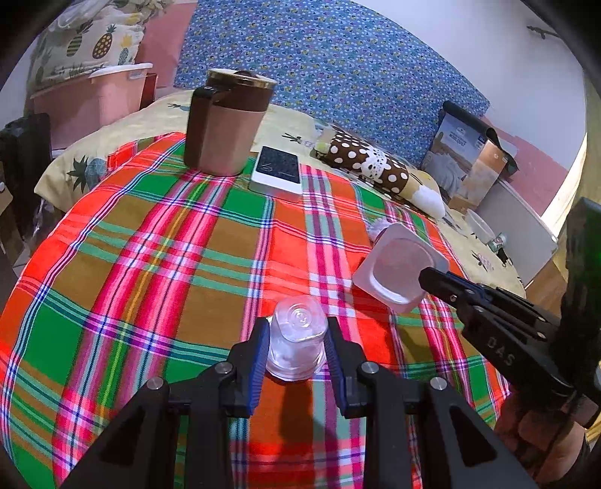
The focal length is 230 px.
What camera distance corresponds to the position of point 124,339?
0.109 metres

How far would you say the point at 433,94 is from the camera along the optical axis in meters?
0.966

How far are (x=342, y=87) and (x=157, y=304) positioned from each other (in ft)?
4.515

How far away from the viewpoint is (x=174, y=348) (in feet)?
0.401

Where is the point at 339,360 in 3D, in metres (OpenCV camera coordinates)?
(0.016, 0.038, 0.085)

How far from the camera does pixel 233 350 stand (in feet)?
0.297

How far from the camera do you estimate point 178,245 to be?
174mm

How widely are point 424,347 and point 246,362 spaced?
0.637 feet

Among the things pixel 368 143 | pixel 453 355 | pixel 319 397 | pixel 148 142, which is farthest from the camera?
pixel 368 143

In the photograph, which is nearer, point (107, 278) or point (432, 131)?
point (107, 278)

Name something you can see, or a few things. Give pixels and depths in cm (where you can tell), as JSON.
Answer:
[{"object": "small clear plastic cup", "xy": [297, 335]}, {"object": "bright plaid cloth", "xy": [158, 263], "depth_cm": 15.4}]

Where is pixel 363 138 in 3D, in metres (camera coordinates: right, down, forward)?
(0.402, -0.771, 1.231)

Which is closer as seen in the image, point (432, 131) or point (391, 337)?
point (391, 337)

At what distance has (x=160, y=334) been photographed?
0.405ft

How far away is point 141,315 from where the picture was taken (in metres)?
0.124

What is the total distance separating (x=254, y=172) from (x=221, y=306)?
195 millimetres

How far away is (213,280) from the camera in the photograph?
0.166 meters

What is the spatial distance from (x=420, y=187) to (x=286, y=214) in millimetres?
648
